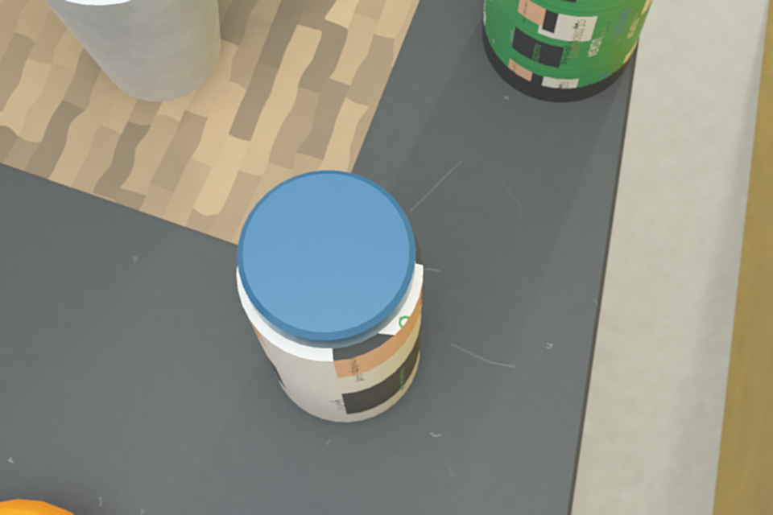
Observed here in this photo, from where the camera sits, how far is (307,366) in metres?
0.410

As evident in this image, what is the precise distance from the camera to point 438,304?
1.717ft

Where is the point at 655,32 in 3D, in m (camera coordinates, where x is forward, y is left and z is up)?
(1.252, -0.269, 0.225)

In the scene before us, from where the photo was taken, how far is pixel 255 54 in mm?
558

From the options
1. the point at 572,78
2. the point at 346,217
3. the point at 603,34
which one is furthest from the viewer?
the point at 572,78

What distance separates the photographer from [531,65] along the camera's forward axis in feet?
1.718

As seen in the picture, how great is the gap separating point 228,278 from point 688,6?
0.862 metres

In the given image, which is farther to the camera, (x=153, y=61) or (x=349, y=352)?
(x=153, y=61)

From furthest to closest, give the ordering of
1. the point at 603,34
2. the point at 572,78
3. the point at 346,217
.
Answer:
the point at 572,78
the point at 603,34
the point at 346,217

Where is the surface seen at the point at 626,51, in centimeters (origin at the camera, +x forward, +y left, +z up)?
(52.3, -10.0, 8.6)

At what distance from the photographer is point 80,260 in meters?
0.532

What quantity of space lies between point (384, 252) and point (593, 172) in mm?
181

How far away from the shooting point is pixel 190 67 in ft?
1.733

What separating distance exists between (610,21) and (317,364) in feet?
0.603

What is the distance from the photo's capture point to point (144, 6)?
455mm

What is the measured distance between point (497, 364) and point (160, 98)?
18.7cm

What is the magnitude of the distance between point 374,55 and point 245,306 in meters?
0.191

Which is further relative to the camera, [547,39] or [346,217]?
[547,39]

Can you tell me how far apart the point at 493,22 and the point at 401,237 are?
168 millimetres

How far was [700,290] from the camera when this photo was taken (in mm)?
1171

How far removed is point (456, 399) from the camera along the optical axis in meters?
0.511

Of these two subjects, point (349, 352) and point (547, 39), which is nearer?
point (349, 352)

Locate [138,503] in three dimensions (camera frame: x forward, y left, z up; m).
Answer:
(0.501, 0.099, -0.098)
